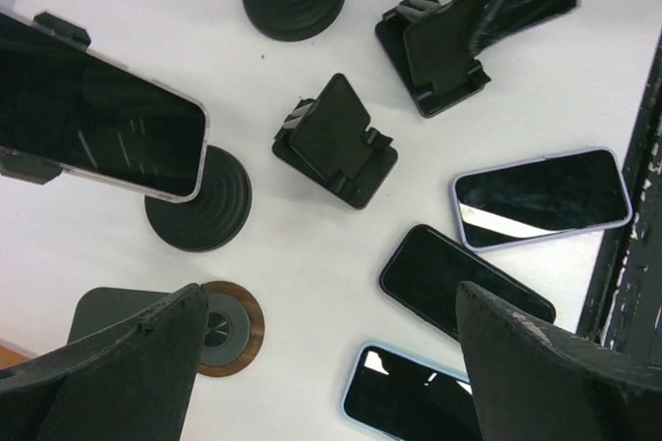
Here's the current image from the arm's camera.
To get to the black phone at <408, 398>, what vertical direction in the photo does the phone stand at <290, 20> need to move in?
down

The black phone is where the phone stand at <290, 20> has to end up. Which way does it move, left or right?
right

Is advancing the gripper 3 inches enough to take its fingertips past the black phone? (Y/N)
Y

